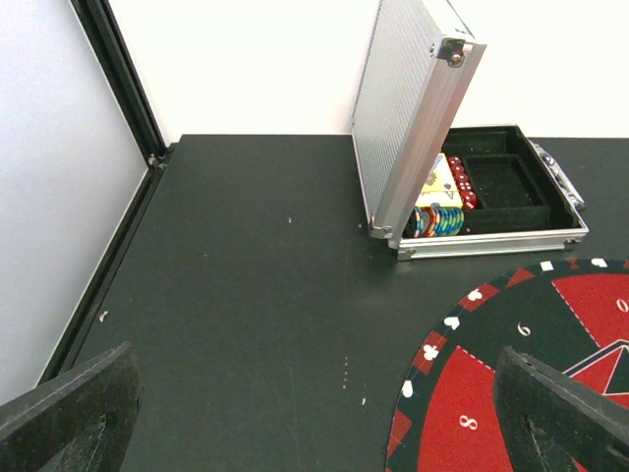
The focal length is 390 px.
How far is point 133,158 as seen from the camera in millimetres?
576

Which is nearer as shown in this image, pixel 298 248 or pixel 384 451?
pixel 384 451

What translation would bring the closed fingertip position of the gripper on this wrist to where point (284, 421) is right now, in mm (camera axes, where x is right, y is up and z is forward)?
(-28, -121, 227)

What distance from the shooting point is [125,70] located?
506 millimetres

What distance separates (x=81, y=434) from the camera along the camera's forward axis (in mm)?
77

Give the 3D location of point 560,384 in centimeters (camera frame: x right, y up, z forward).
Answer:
(4.6, -2.8, 7.2)

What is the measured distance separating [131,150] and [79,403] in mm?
572

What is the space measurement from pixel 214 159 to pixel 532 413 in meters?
0.54

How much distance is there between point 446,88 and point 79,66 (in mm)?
427

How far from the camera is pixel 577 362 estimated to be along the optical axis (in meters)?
0.35

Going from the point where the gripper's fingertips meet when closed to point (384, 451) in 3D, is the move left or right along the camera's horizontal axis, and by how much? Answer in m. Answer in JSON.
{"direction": "right", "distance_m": 0.053}

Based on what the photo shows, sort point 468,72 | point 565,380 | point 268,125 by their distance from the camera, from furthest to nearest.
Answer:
point 268,125 → point 468,72 → point 565,380

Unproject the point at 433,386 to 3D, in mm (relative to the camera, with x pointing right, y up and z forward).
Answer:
(103, -130, 337)

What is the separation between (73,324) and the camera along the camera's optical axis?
0.43 m

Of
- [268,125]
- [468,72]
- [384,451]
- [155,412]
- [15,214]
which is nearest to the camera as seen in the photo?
[468,72]

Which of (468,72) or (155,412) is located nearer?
(468,72)

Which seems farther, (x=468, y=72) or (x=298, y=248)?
(x=298, y=248)

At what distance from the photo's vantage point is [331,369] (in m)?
0.35

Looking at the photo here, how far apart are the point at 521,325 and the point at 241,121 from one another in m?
0.46

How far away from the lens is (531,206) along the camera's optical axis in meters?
0.47

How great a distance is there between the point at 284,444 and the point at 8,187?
0.34 m

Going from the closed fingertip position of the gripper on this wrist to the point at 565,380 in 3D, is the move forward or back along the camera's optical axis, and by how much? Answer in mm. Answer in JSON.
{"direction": "back", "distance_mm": 21}

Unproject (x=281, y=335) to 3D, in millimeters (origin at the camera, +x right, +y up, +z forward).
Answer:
(-34, -95, 374)

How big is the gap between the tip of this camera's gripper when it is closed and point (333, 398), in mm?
261

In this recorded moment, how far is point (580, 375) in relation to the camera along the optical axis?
1.113 ft

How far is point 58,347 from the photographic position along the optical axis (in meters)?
0.42
